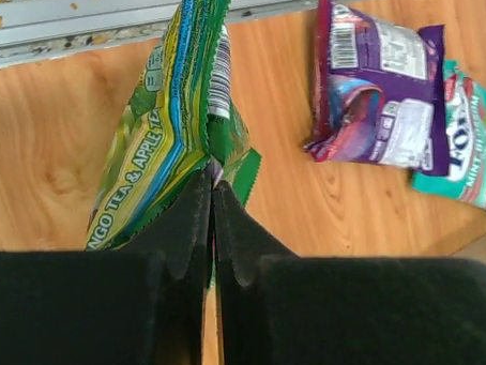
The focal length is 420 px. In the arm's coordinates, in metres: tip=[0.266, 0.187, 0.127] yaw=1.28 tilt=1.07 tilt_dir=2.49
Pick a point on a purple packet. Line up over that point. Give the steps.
Purple packet: at (379, 70)
Spot straight below the gripper: (104, 178)
Offset right in the image ≈ 0.188 m
Offset up in the image ≈ 0.084 m
Image right, in the arm's axes = (cos(yaw), sin(yaw)) = (cos(1.28), sin(1.28)) = (0.287, 0.958)
Image up, in the arm's axes = (-sin(yaw), cos(yaw)) = (-0.958, 0.287)
Move = offset right × image right + offset up × image up = 0.188 × (0.287, 0.958) + 0.084 × (-0.958, 0.287) = (-0.027, 0.204) m
New position = tip + move = (0.266, 0.187) + (-0.027, 0.204) = (0.239, 0.391) m
Length of the move = √((-0.027)² + 0.204²) = 0.206 m
Lined up already (within 0.02 m)? 0.206 ≥ 0.02, so no
